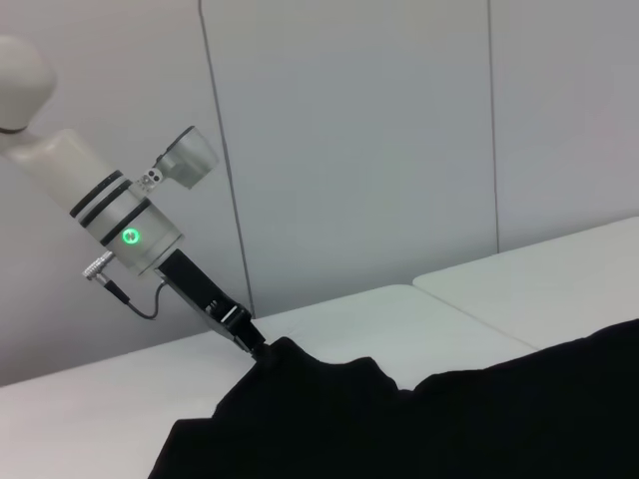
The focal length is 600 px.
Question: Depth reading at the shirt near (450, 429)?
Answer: 19.0 inches

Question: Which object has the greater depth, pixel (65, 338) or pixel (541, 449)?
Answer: pixel (65, 338)

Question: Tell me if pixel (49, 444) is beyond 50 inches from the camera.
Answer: no

